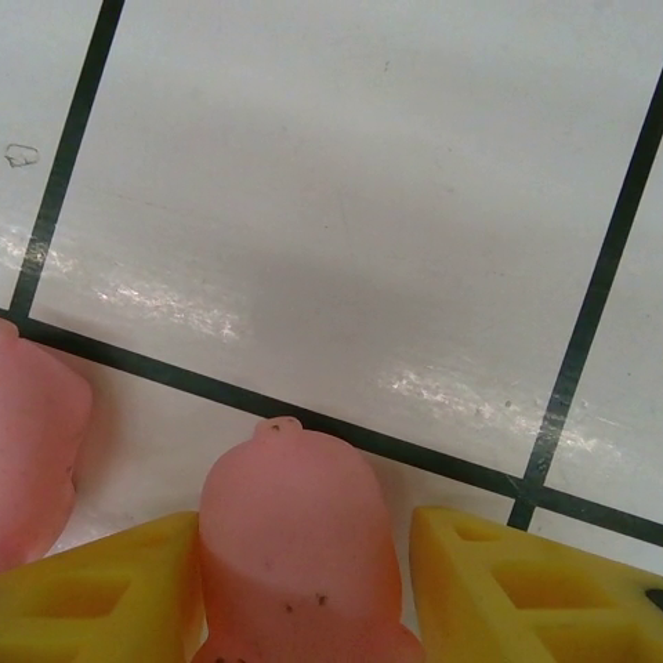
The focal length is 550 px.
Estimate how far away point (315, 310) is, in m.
0.100
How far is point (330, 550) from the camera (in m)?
0.077
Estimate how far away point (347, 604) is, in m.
0.076
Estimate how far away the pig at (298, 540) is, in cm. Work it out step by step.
Real size ≈ 2.9 cm
Edge pixels: (200, 540), (392, 540)
Apparent size = 392 − 200 = 192 px
Distance = focal length × real size ÷ apparent size = 550 × 2.9 ÷ 192 = 8.3 cm
